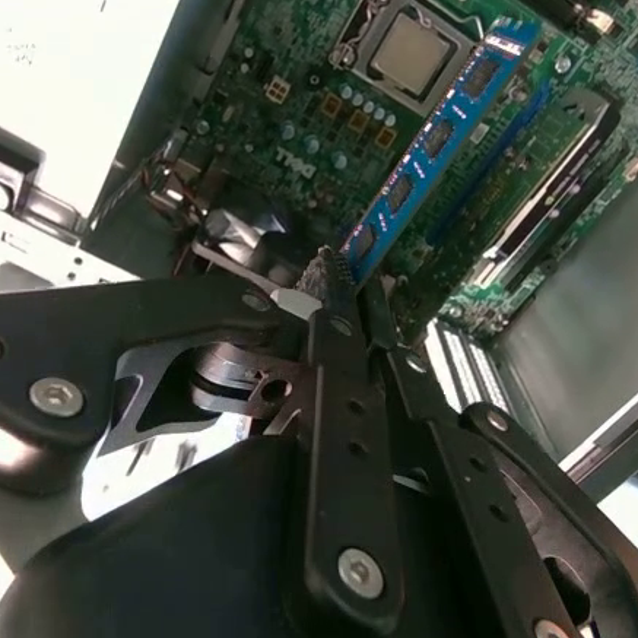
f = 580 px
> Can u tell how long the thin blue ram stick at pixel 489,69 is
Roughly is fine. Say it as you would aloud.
Eight centimetres.
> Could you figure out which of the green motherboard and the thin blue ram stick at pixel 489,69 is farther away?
The green motherboard.
